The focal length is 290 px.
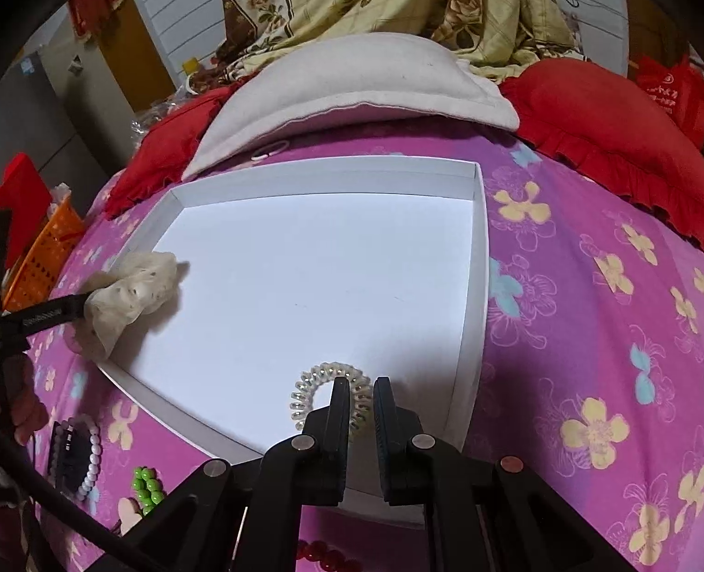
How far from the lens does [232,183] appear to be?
25.9cm

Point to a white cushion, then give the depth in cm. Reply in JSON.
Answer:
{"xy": [354, 78], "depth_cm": 24.4}

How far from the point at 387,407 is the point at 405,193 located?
0.552 feet

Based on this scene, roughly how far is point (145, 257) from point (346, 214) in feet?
0.592

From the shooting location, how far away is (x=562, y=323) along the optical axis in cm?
12.6

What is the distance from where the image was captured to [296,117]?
0.885 feet

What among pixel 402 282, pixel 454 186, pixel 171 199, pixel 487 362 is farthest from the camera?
pixel 171 199

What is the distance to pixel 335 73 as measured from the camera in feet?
0.814

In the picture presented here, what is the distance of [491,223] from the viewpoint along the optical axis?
17.9 cm

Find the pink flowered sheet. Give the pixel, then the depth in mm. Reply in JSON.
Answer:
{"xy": [585, 333], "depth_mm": 117}

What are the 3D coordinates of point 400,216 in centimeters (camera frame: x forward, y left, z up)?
(20.0, -3.5, 5.1)

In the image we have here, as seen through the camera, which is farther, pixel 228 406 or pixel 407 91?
pixel 407 91

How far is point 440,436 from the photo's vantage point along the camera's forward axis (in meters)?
0.112

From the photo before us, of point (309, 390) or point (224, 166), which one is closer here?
point (309, 390)

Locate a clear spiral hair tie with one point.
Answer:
(307,384)

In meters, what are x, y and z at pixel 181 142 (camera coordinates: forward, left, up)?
(0.370, 0.280, 0.246)

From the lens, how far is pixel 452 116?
231 mm

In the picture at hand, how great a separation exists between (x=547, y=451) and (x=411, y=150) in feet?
0.885

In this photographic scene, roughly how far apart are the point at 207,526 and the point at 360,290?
14.5 centimetres

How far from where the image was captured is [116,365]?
186 mm
